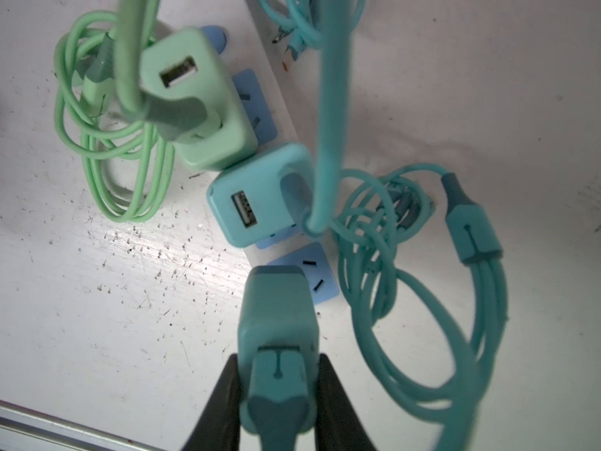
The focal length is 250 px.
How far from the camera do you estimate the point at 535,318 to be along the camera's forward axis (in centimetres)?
19.9

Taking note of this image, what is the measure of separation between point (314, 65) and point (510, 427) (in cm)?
29.4

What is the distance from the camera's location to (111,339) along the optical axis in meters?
0.174

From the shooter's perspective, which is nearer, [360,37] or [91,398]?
[360,37]

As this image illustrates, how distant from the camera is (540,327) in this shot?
0.201m

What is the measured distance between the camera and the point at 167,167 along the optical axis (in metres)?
0.134

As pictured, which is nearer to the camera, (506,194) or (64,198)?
(64,198)

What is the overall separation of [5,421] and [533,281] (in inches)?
16.04

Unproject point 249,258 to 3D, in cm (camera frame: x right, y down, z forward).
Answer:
(-2.9, 1.7, 14.2)

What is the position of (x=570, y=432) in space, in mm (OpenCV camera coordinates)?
(214, 154, 224)

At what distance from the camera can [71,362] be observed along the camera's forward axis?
0.573 ft

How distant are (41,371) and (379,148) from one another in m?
0.285

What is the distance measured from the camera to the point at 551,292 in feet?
0.643

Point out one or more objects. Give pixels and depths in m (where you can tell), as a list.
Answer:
- teal cable [491,312]
- plug [276,312]
- strip [280,113]: 0.129 m

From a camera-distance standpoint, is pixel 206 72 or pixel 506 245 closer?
pixel 206 72

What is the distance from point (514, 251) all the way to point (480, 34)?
0.132 meters

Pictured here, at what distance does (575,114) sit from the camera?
17.1 centimetres

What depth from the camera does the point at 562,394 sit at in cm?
21.6
